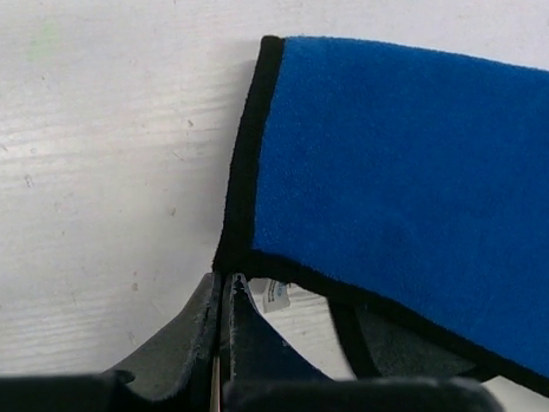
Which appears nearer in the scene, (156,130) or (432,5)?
(156,130)

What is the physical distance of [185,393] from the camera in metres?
0.06

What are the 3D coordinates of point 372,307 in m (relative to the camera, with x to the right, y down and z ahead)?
(0.042, 0.044, 0.200)

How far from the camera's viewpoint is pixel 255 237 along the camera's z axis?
6.69 inches

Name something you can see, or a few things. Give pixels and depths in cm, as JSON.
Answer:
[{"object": "blue towel", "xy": [433, 204], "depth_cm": 20.1}]

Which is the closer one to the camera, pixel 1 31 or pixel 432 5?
pixel 1 31

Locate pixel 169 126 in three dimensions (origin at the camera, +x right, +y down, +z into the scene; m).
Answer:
(-0.046, -0.035, 0.200)

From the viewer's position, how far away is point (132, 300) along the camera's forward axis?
0.647 ft

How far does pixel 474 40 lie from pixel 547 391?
0.17 meters

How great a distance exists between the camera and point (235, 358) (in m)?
0.08

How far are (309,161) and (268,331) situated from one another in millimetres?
97

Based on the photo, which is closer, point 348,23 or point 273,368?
point 273,368

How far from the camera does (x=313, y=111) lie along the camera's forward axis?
183mm

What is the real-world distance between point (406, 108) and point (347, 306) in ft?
0.30

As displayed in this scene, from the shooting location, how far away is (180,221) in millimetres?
201

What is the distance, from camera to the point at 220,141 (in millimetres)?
205

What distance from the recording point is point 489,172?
20.6 cm

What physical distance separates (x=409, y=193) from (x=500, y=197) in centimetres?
4.5
